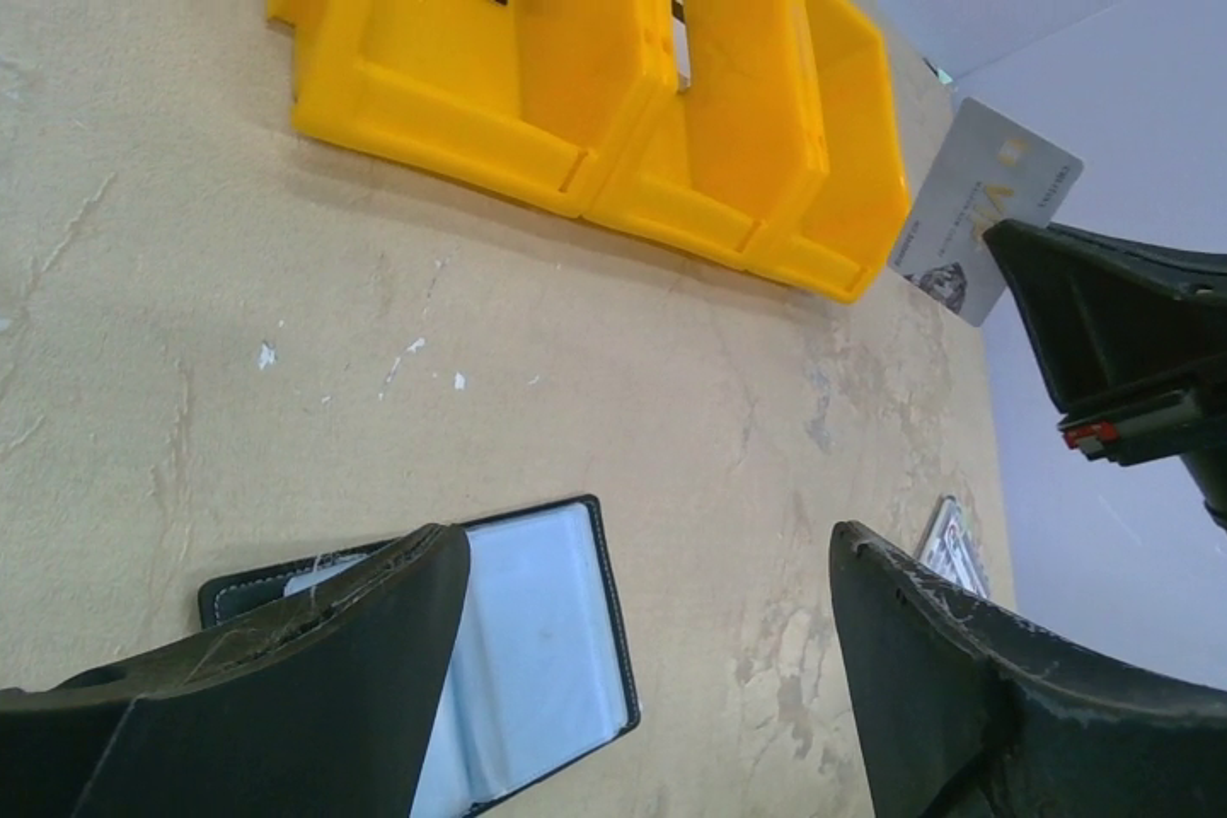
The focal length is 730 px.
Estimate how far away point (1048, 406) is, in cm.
74.4
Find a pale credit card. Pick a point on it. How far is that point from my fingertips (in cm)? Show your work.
Where the fingertips would meet: at (645, 540), depth ≈ 14.8 cm
Pale credit card: at (980, 205), depth ≈ 29.9 cm
Ahead = object depth − fingertip depth = 29.9 − 14.8 = 15.1 cm
Right of the fingertips ≈ 12.9 cm
Down from the fingertips ≈ -11.1 cm
Total distance = √(ahead² + right² + down²) = √(15.1² + 12.9² + (-11.1)²) = 22.8 cm
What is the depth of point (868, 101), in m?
0.482
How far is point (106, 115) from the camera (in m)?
0.213
